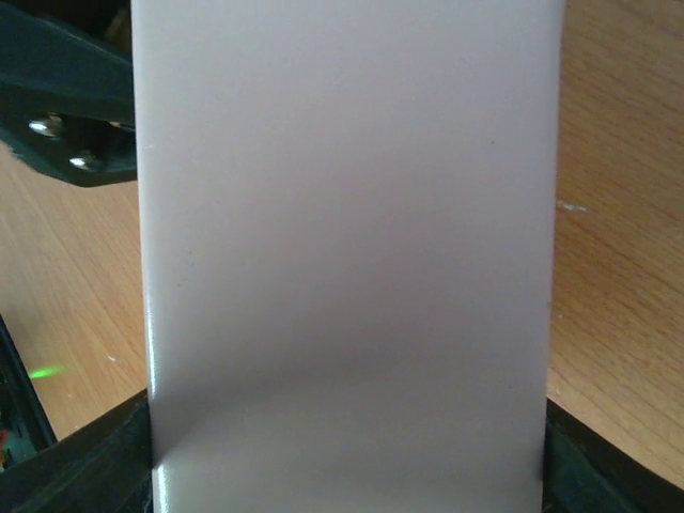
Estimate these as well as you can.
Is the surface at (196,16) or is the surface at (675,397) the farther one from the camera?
the surface at (675,397)
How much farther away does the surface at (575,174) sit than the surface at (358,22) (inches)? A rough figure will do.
3 inches
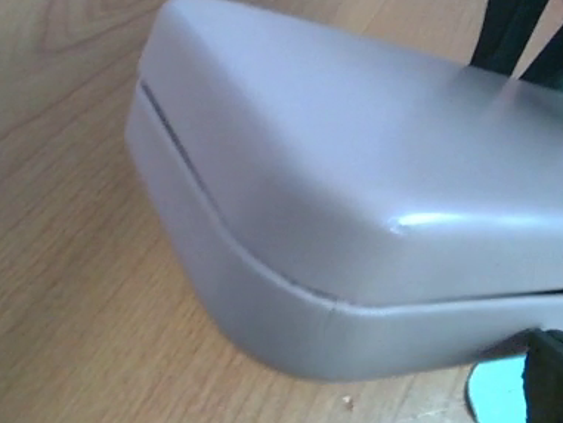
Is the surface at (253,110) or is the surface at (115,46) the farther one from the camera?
the surface at (115,46)
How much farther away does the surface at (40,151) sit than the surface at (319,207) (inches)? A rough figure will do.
4 inches
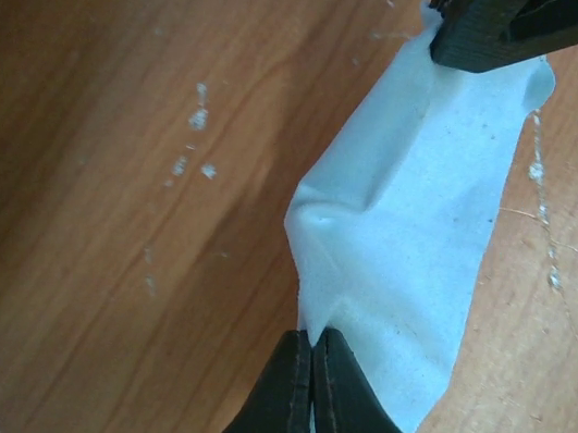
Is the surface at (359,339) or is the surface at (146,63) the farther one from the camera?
the surface at (146,63)
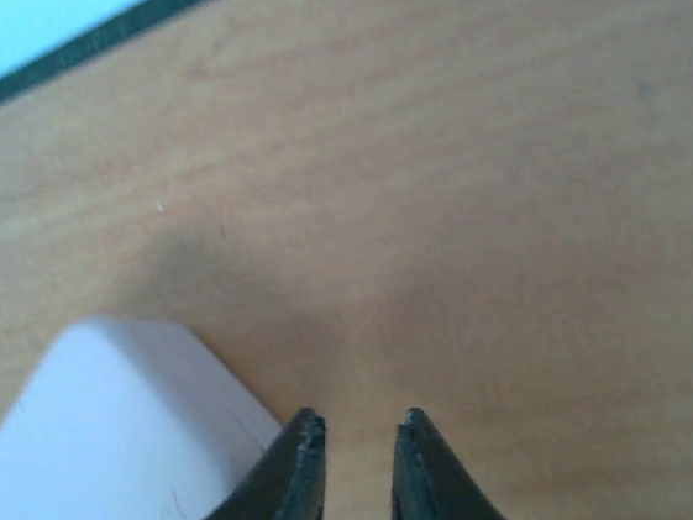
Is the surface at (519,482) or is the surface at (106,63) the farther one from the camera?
the surface at (106,63)
